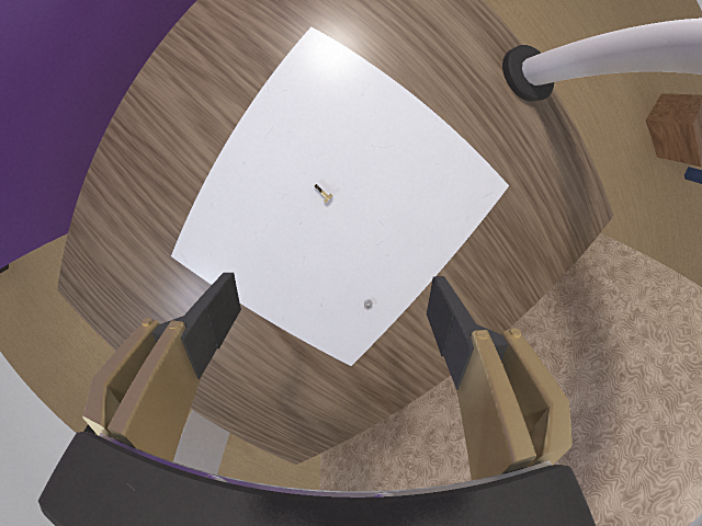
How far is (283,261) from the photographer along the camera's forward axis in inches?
15.90

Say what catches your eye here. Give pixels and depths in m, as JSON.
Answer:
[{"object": "bolt", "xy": [324, 193], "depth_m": 0.359}]

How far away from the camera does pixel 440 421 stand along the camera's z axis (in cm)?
54.3

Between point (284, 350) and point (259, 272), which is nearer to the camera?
point (259, 272)

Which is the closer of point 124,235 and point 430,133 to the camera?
point 430,133

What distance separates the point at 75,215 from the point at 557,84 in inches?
67.53

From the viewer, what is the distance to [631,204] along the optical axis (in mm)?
1069

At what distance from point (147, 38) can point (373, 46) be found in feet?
1.573

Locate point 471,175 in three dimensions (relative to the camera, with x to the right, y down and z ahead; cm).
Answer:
(17.1, -12.4, 36.4)

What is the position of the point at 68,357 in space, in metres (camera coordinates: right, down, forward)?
(-2.324, 0.781, 1.384)

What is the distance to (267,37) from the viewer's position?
11.09 inches

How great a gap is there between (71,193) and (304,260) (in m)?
0.671

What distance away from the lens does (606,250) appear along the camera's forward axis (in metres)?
0.456

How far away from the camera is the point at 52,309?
3.972ft

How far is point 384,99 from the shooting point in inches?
12.72

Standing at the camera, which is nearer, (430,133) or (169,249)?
(430,133)

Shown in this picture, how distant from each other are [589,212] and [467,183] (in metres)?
0.278

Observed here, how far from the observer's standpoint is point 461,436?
0.474 metres
